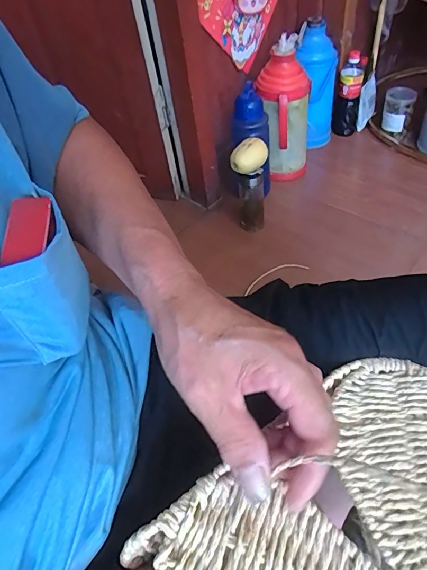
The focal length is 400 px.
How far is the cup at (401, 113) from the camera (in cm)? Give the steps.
Edges: (404, 86), (388, 133)
True size ≈ 17.0 cm
Apparent size = √((404 - 388)² + (133 - 86)²) = 50 px
Distance from the camera = focal length · true size / apparent size = 400 · 17.0 / 50 = 136.0 cm
